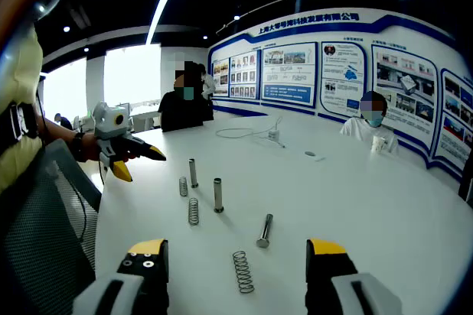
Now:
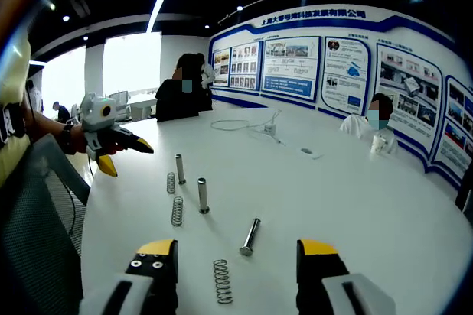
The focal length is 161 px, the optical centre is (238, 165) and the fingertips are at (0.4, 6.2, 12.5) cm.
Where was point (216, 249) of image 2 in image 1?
[232, 244]
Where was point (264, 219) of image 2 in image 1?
[275, 215]
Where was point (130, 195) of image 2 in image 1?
[144, 199]
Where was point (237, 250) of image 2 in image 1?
[254, 242]
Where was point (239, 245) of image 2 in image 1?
[255, 238]
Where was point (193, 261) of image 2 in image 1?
[211, 256]
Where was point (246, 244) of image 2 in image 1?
[262, 236]
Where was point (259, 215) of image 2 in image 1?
[271, 212]
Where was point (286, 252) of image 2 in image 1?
[296, 249]
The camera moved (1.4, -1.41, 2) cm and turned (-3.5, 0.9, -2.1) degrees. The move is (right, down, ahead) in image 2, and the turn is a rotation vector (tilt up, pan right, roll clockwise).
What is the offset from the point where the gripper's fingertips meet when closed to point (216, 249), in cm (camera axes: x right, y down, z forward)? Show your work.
In image 1: (232, 244)
Lens distortion: too large to triangulate
Estimated depth ~ 18.2 cm
Right of the camera ~ -2.8 cm
Down from the camera ~ 10.6 cm
From the fingertips = (right, down, depth) - fingertips = (-2.8, 10.6, 18.2) - (0.4, 6.2, 12.5) = (-3.2, 4.4, 5.7) cm
Would the fingertips close on that exact spot? no
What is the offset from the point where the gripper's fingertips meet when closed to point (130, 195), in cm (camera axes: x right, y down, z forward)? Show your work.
In image 1: (144, 199)
Lens distortion: too large to triangulate
Estimated depth ~ 24.9 cm
Right of the camera ~ -20.1 cm
Down from the camera ~ 5.6 cm
From the fingertips = (right, down, depth) - fingertips = (-20.1, 5.6, 24.9) - (0.4, 6.2, 12.5) = (-20.5, -0.6, 12.4) cm
Would the fingertips close on that exact spot? no
